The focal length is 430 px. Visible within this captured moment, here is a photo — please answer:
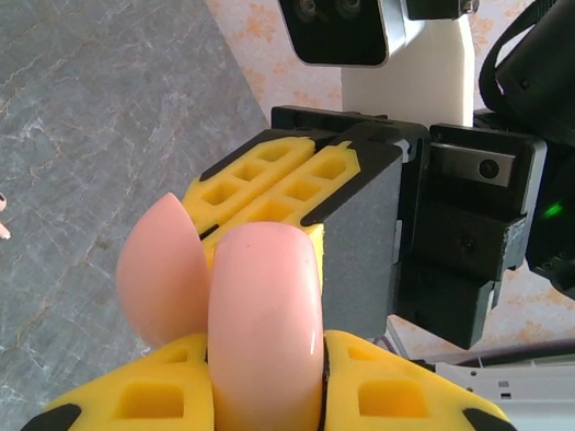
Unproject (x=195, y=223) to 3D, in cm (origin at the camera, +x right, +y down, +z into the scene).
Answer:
(-2.5, 0.2, 11.6)

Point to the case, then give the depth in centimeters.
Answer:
(261, 318), 6.8 centimeters

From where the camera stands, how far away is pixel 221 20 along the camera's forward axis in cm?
64.0

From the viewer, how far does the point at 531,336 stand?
0.741 meters

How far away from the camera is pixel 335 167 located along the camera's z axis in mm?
125

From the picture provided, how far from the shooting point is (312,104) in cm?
66.4

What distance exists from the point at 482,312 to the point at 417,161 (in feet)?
0.173

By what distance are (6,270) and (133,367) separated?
0.246 meters

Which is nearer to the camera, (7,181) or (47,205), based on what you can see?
(7,181)

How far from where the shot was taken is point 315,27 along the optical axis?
5.53 inches

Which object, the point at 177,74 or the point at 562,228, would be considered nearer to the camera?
the point at 562,228

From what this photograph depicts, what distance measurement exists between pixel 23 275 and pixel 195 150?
232 millimetres

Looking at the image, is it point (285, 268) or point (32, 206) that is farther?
point (32, 206)

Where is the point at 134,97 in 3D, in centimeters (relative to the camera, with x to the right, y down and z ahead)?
(-14.9, -11.4, 40.5)

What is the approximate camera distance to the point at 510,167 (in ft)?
0.421

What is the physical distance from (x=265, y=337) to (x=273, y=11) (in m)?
0.631

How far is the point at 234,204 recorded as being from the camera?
12.0cm

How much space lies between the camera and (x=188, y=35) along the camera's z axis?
516mm
